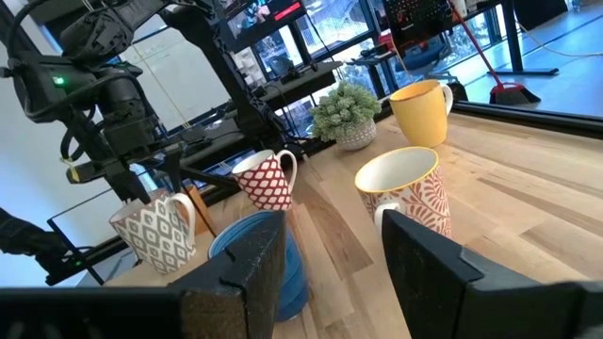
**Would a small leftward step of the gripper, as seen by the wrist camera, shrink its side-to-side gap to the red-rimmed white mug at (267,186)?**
yes

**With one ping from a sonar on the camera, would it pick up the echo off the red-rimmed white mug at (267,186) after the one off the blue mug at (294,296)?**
yes

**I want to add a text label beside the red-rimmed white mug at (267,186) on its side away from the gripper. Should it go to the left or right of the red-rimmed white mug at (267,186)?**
left

